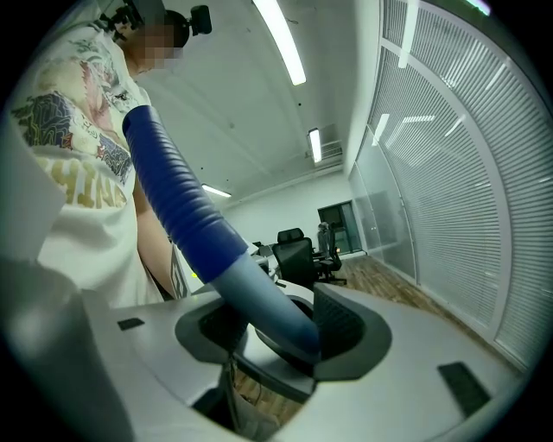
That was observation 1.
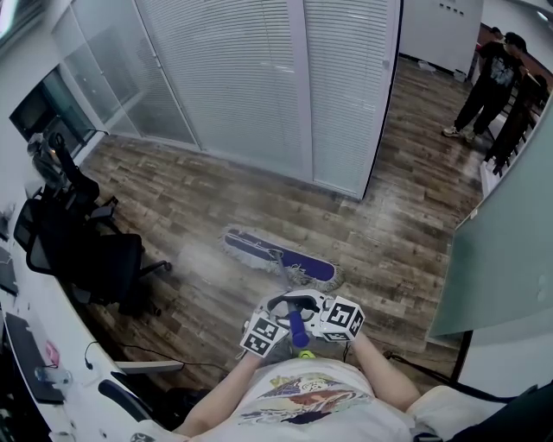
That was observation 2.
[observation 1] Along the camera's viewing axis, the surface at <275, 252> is 1.60m out.
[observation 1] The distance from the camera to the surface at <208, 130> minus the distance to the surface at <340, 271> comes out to -0.57m.
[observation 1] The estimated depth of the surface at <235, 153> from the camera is 3.04m.
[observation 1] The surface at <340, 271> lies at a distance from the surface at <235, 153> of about 3.88m.
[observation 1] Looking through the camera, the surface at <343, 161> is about 3.41m away.
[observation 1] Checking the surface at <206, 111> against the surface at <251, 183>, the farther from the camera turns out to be the surface at <251, 183>.
